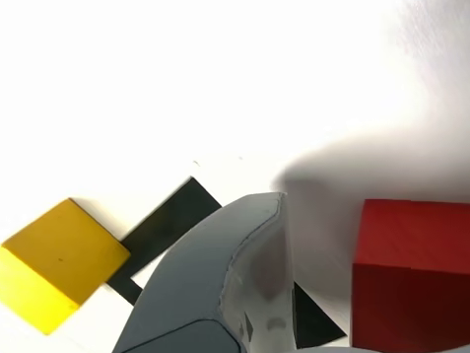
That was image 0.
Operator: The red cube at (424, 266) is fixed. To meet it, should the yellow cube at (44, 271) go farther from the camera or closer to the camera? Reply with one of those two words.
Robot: Closer
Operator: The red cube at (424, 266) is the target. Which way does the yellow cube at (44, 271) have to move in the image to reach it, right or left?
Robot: Right
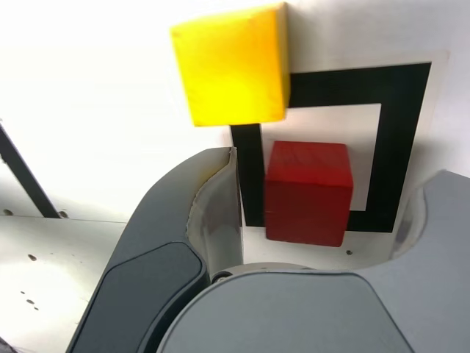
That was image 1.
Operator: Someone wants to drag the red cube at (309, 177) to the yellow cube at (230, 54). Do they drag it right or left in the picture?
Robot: Left
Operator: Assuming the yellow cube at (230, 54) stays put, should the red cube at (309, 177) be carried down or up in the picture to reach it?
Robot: Up
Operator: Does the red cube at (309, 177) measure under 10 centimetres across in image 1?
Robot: Yep
